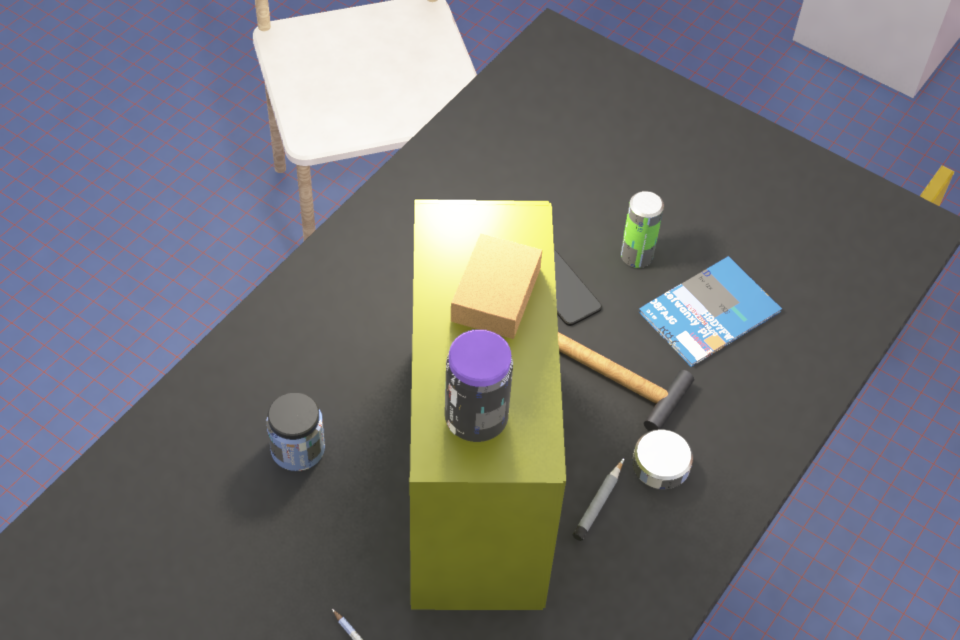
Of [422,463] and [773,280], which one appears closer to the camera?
[422,463]

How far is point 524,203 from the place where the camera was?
6.455ft

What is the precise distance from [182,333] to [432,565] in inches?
60.04

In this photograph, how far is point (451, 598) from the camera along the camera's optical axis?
1963mm

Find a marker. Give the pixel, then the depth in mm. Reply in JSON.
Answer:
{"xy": [597, 503], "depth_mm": 2079}

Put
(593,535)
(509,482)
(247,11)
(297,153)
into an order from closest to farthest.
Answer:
(509,482) → (593,535) → (297,153) → (247,11)

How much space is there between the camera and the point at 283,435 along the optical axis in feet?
6.682

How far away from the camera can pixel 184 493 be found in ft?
6.837

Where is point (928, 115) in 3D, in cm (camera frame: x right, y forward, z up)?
(115.0, 373.6, 52.4)

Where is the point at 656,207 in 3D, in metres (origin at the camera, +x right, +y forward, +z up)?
(0.273, 2.255, 0.174)

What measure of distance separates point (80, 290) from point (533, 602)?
67.70 inches

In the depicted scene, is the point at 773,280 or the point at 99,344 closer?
the point at 773,280

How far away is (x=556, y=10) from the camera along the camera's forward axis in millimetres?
3921

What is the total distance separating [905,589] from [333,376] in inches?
54.52

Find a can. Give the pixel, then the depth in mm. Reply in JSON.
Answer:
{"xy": [642, 229], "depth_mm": 2272}

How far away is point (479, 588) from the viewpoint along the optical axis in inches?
76.37

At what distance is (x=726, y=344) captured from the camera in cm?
227.0

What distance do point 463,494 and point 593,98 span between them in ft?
3.470

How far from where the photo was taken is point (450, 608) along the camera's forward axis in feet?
6.525
